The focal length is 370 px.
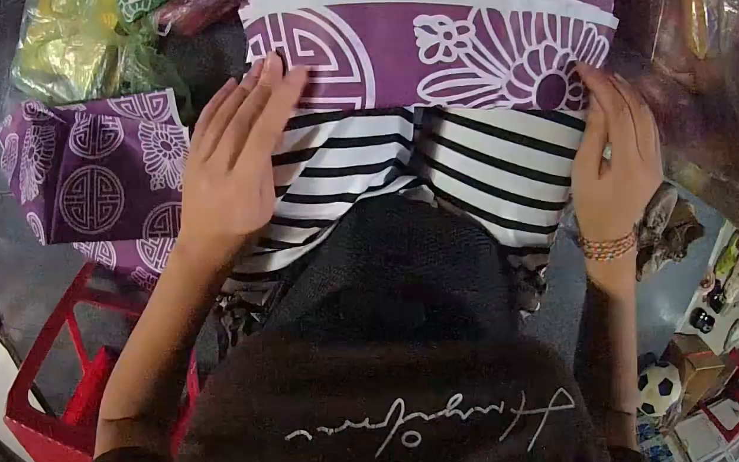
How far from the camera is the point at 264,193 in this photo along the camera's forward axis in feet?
0.812

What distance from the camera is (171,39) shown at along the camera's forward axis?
0.517 meters

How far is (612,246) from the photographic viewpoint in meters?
0.245

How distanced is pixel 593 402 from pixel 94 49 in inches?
34.02

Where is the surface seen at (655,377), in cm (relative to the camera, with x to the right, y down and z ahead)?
(106.4, 49.9, 94.0)

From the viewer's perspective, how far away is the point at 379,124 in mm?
266

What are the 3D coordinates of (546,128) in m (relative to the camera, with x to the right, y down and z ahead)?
(0.140, -0.081, 0.253)

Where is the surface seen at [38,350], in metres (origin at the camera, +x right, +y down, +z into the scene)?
(-0.636, 0.225, 0.458)

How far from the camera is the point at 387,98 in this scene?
215mm

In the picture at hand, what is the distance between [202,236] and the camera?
0.243 meters

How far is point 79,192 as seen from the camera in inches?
20.28

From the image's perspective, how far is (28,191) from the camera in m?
0.476

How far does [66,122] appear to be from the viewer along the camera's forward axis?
499mm
